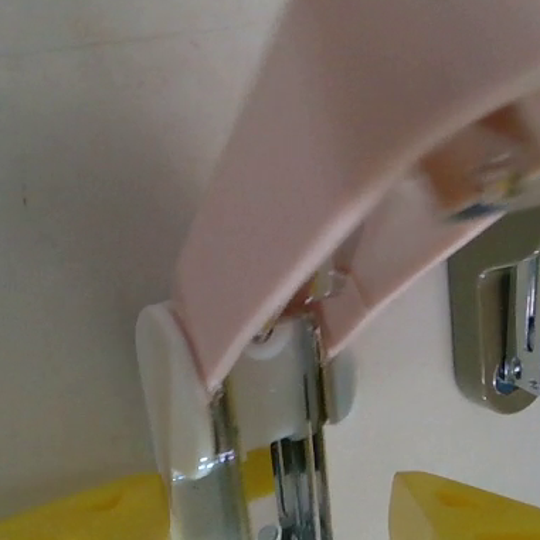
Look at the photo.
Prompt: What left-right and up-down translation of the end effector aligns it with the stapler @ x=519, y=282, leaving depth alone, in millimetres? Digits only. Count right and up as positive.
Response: [49, 25]

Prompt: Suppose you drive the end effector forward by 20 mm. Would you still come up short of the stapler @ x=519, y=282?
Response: Yes.

